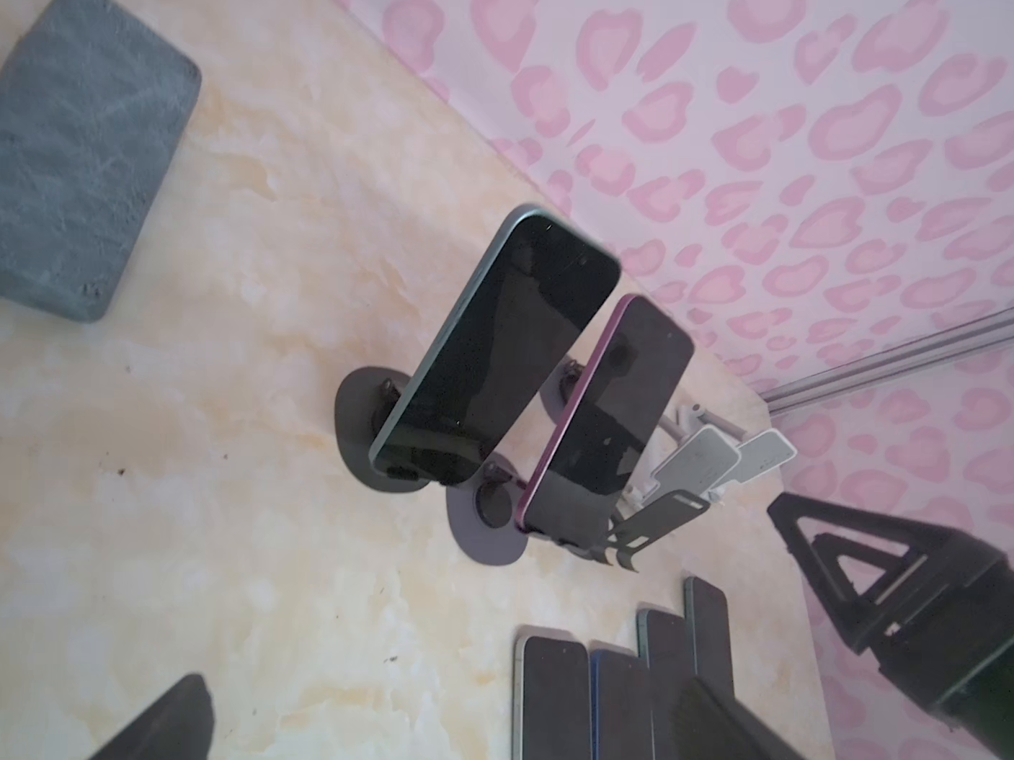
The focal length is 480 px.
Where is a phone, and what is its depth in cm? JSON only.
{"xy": [543, 279], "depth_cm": 21.3}
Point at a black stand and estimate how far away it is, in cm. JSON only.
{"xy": [370, 390], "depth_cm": 32.5}
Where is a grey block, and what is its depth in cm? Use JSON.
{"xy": [44, 186], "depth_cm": 21.0}
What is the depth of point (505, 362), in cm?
23.8
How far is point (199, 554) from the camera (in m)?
0.236
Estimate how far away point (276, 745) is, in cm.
23.3
